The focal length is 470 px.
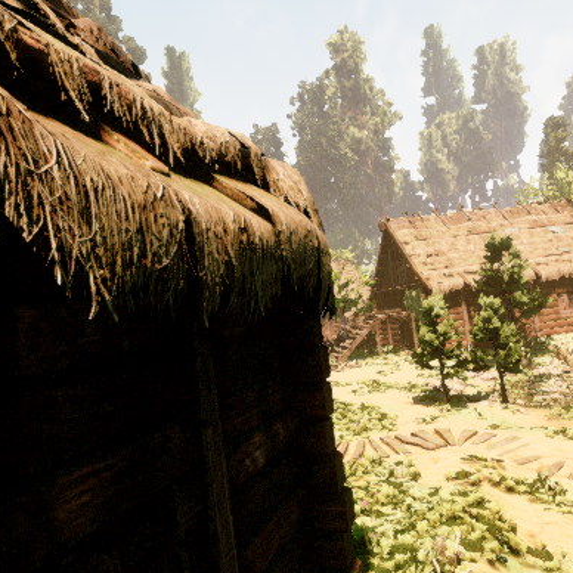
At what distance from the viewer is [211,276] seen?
6.91 ft

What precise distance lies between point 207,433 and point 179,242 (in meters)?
1.57

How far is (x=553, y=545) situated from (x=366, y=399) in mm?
10250

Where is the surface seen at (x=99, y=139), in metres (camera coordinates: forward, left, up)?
(2.17, 0.86, 0.67)

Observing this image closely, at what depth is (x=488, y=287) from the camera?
23354 mm

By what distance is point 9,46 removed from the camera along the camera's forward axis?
186 centimetres

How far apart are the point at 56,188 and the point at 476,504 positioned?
8.51 m

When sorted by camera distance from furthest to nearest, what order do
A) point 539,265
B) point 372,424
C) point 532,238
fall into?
point 532,238 > point 539,265 > point 372,424

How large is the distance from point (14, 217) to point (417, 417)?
14691 mm

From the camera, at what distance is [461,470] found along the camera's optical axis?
9.48 m

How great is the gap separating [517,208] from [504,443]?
2248 cm

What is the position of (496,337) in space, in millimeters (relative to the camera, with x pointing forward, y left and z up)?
(16190, -7164, -1763)

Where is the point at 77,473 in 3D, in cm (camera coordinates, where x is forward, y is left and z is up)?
(206, 93, -84)

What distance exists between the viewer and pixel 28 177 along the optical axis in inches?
47.1

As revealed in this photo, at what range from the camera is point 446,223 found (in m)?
28.6

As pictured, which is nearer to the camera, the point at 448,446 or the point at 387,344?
the point at 448,446

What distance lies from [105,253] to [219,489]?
214 cm

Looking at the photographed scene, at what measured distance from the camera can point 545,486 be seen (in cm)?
865

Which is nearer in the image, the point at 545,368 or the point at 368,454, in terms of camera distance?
the point at 368,454

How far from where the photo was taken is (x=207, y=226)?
2.12m

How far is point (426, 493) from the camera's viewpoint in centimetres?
842

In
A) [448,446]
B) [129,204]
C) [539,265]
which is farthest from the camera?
[539,265]

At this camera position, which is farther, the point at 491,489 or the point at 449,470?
the point at 449,470
